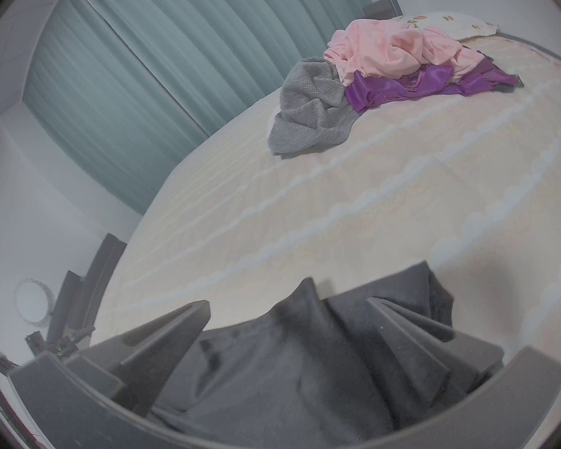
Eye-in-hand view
what depth is the spot at pixel (152, 260) at
(a) 54.8 centimeters
(b) 37.2 centimeters
Answer:
b
what depth is the spot at pixel (388, 321) at
(a) 14.5 centimeters
(b) 6.7 centimeters
Answer:
b
what depth is the spot at pixel (149, 284) at
(a) 18.0 centimeters
(b) 31.3 centimeters
Answer:
b
what depth is the spot at pixel (377, 126) at
(a) 19.4 centimeters
(b) 42.2 centimeters
Answer:
a
what depth is the spot at pixel (346, 321) at
(a) 1.0 centimeters
(b) 4.5 centimeters
(c) 2.1 centimeters
(d) 9.6 centimeters
Answer:
d
